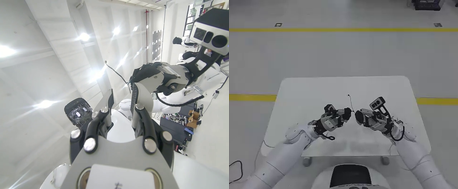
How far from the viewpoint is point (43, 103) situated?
12.063 ft

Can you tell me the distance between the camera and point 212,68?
23.1cm

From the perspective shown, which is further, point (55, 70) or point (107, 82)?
point (107, 82)

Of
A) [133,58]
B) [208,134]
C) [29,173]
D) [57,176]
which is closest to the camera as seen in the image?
[57,176]

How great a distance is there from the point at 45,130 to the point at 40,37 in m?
4.053

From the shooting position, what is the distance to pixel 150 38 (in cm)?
660.9

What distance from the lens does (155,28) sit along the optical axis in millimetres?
6274

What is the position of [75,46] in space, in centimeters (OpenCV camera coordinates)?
(-220.5, -203.4, 381.2)

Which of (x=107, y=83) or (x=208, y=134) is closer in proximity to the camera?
(x=208, y=134)

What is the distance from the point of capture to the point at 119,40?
16.669ft

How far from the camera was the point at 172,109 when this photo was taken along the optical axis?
0.461 metres

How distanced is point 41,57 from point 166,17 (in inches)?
303.16

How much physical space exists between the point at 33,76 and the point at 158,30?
8.158m

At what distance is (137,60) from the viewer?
21.754ft

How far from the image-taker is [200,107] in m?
3.506

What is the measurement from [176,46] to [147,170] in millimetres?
7298

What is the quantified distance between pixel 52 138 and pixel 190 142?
21.608 ft

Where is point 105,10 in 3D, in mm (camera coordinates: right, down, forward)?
(-838, -4100, 4189)

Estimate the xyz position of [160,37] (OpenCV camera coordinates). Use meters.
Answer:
(3.042, -3.968, 6.208)

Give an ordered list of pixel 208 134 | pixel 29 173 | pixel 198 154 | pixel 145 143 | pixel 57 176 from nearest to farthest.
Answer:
pixel 145 143 < pixel 57 176 < pixel 208 134 < pixel 198 154 < pixel 29 173

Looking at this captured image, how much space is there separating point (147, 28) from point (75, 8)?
5243mm

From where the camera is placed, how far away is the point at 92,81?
475.0cm

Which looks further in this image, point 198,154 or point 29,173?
point 29,173
